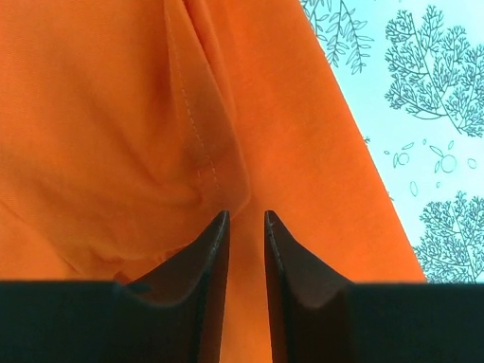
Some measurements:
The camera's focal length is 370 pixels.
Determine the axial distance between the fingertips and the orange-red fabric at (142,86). 4.3 centimetres
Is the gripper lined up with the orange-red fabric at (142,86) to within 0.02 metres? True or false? false
